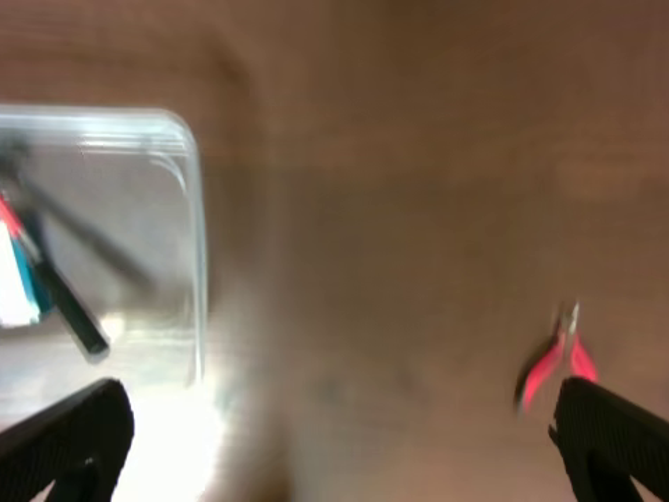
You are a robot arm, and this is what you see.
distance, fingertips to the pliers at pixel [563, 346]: 42.9 cm.
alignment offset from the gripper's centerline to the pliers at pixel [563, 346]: Right: 22.8 cm, down: 20.5 cm.
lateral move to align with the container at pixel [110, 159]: Left: 17.9 cm.
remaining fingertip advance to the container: 28.1 cm.
